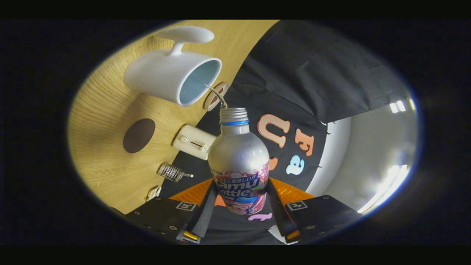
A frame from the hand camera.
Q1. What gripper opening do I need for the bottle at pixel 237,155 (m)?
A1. Something like 0.061 meters.

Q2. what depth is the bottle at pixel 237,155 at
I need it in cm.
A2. 10.3 centimeters or so.

